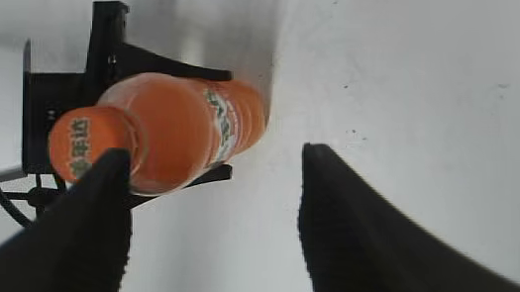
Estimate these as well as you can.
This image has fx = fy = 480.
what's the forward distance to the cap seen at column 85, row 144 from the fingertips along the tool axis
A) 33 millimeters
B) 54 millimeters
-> B
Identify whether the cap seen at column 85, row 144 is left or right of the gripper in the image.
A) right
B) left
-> B
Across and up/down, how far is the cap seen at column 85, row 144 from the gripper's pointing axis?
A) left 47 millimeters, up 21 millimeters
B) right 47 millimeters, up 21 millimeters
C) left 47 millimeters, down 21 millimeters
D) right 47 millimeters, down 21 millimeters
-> C
